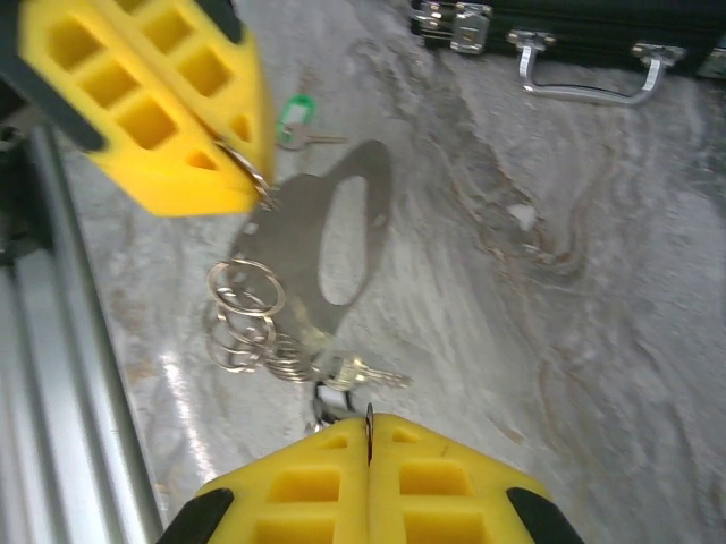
Distance of pixel (151, 92) from camera < 5.9 cm? Answer yes or no.
no
Work out whether pixel (184, 92) or pixel (18, 196) is the more distant one. Answer in a sentence.
I'd go with pixel (18, 196).
depth check: pixel (241, 69) vs pixel (605, 118), which is farther
Answer in a sentence.
Pixel (605, 118) lies farther out.
What depth does the camera see pixel (322, 25) at? No need to be exact. Tell me briefly.
Approximately 41 cm.
Quick one: depth of pixel (538, 69)? No need to be exact. Answer in a sentence.
It's about 37 cm away.
